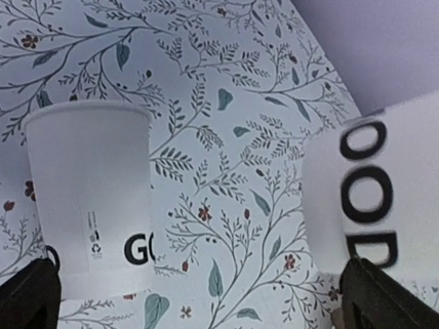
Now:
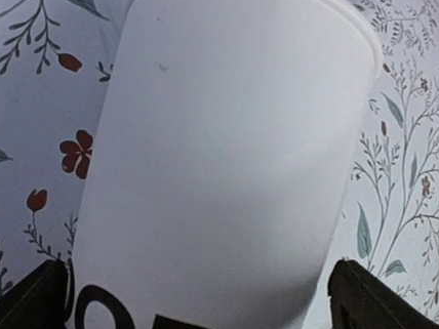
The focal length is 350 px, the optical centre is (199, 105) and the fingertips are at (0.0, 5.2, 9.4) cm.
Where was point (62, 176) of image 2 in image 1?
[23, 197]
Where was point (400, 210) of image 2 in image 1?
[256, 273]
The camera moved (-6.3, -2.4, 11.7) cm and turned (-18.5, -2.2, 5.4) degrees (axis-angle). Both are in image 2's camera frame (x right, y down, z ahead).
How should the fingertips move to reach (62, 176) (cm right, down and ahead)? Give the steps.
Same point in image 1: (23, 197)
Lens distortion: too large to triangulate
Estimated depth ≈ 11.8 cm
Right of the camera ≈ -4.9 cm
Down from the camera ≈ 2.6 cm
Offset = (right, down, depth) − fingertips = (-4.9, 2.6, 11.8) − (0.0, 5.2, 9.4) = (-4.9, -2.6, 2.4) cm
Between the fingers? no
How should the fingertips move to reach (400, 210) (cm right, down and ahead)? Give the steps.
Same point in image 1: (256, 273)
Lens distortion: too large to triangulate
Estimated depth ≈ 20.1 cm
Right of the camera ≈ 13.5 cm
Down from the camera ≈ 7.0 cm
Offset = (right, down, depth) − fingertips = (13.5, 7.0, 20.1) − (0.0, 5.2, 9.4) = (13.5, 1.8, 10.7) cm
Between the fingers? no
